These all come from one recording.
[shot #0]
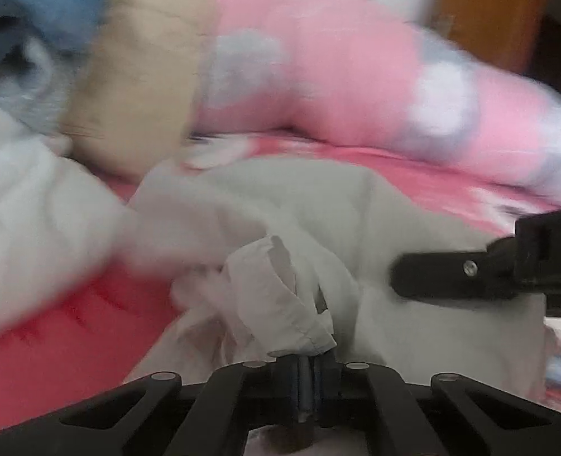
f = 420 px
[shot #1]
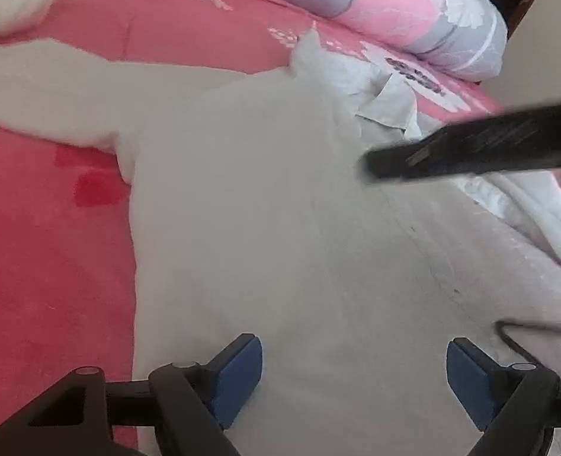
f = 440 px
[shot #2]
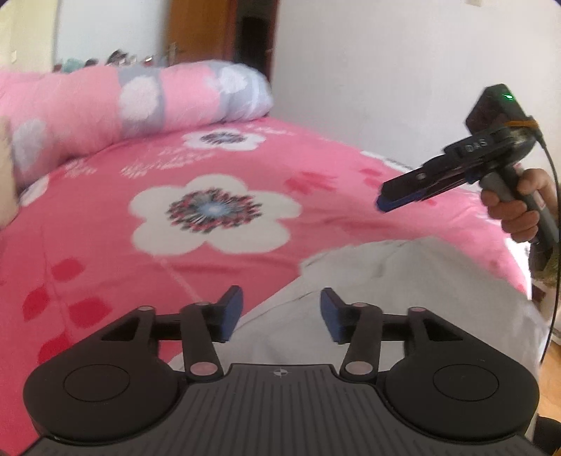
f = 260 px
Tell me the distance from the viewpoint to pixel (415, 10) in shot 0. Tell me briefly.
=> Roughly 205.0 cm from the viewpoint.
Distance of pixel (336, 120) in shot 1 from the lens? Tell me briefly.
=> 39.9 cm from the camera.
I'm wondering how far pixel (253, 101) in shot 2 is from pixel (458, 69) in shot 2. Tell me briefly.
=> 106.7 cm
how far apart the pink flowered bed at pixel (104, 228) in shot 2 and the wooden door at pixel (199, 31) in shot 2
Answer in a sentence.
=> It's about 232.5 cm.
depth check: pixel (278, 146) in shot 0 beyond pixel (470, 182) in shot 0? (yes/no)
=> No.
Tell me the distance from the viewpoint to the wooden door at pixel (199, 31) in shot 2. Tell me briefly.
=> Close to 174.6 cm.
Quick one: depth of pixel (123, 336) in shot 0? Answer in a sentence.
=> It's 22.9 cm away.
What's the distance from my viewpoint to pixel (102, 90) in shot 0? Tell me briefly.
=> 35.6 cm from the camera.
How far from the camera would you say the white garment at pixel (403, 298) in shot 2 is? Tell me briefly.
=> 23.2 cm.
